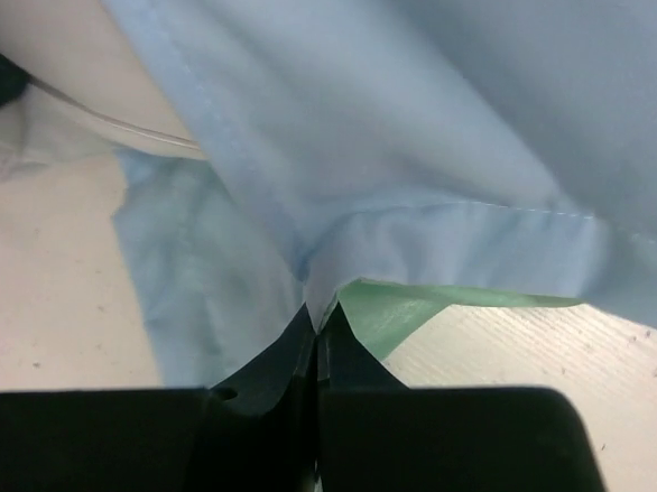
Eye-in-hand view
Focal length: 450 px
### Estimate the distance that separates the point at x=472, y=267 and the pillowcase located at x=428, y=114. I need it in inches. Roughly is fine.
3 in.

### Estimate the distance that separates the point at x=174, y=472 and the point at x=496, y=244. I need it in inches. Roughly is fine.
8 in.

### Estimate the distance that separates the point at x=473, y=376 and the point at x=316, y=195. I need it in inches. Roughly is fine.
5 in.

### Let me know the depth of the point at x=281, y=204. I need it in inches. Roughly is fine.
8 in.

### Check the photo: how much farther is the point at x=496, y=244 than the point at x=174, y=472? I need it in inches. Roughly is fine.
7 in.

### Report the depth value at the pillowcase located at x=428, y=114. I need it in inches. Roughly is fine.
7 in.

